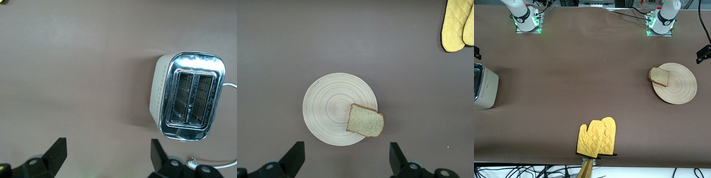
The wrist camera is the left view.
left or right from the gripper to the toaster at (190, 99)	right
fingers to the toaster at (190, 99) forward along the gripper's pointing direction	22.6 cm
